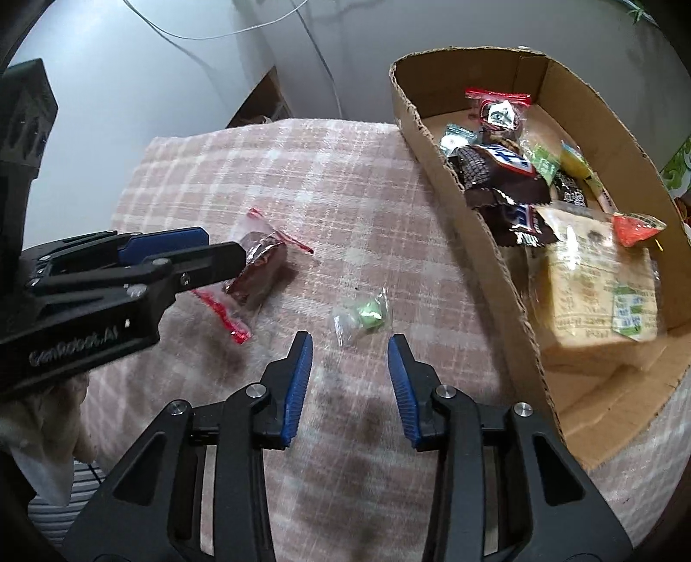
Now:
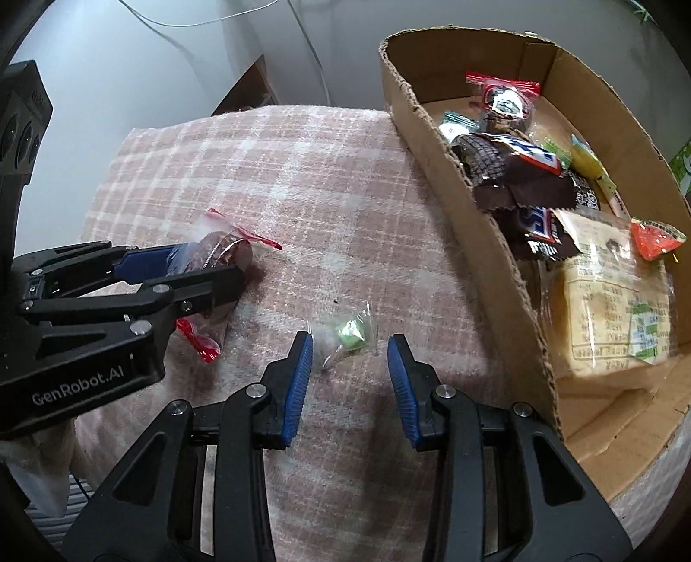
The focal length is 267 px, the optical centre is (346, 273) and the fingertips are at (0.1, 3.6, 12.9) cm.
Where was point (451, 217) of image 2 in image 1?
[451, 216]
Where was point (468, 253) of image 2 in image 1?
[466, 247]
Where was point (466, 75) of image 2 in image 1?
[465, 91]
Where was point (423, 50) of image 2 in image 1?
[426, 71]
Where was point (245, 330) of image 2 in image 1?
[277, 315]
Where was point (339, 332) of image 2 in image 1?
[360, 313]
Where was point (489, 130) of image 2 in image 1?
[484, 141]
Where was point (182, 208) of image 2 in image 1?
[214, 211]
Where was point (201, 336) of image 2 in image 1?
[234, 321]
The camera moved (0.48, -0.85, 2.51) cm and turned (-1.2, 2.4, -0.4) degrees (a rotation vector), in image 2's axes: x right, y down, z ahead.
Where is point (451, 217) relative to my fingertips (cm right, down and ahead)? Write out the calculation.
Same point in image 1: (451, 216)
Lens distortion: too large to triangulate
Depth by eye ≈ 12.3 cm
Right of the camera ≈ 5.2 cm
Down from the camera ≈ -2.8 cm
From the fingertips = (right, down, depth) − fingertips = (5.2, -2.8, 12.3) − (0.1, 3.6, 12.9) = (5.1, -6.4, -0.6) cm
Between the fingers? no
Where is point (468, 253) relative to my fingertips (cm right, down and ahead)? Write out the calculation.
Same point in image 1: (466, 247)
Lens distortion: too large to triangulate
Depth by eye ≈ 11.5 cm
Right of the camera ≈ 5.7 cm
Down from the camera ≈ -0.9 cm
From the fingertips = (right, down, depth) − fingertips = (5.7, -0.9, 11.5) − (0.1, 3.6, 12.9) = (5.6, -4.5, -1.4) cm
Between the fingers? no
